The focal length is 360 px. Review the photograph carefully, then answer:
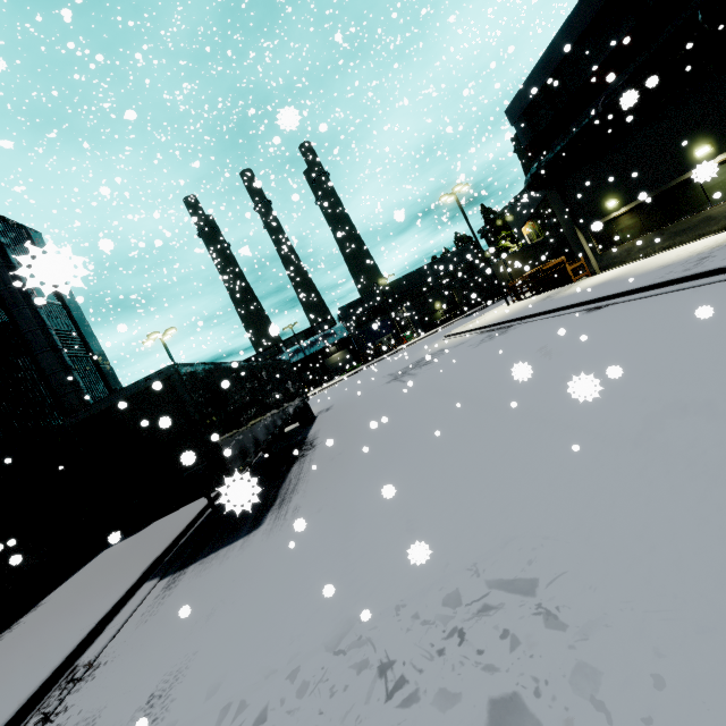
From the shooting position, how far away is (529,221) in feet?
168

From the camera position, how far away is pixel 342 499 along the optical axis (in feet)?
23.5

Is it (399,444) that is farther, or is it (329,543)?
(399,444)

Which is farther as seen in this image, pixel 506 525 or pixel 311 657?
pixel 506 525

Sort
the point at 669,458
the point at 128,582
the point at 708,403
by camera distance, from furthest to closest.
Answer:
the point at 128,582 → the point at 708,403 → the point at 669,458

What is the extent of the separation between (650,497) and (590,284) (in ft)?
56.2

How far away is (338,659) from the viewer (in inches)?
131

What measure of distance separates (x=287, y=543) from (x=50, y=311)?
17542 mm

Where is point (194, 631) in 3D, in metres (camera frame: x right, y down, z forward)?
(-2.35, 3.75, 5.07)

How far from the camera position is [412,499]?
567cm

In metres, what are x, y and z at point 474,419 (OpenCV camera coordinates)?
(2.42, 1.22, 7.87)

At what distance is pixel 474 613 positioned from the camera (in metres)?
3.10

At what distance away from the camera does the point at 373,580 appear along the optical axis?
421 cm

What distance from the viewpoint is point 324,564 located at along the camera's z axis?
508cm

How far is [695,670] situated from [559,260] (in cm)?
2848

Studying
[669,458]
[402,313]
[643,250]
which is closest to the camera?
[669,458]

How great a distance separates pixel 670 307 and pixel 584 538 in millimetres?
8069

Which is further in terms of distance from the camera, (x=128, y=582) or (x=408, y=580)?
(x=128, y=582)

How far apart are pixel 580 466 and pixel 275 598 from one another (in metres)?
4.28

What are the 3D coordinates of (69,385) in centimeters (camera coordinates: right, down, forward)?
(-1046, 79, 1295)

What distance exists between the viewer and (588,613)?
2.63m

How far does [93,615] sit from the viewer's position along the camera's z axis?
6.93 m

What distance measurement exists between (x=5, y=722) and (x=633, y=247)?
24921 millimetres
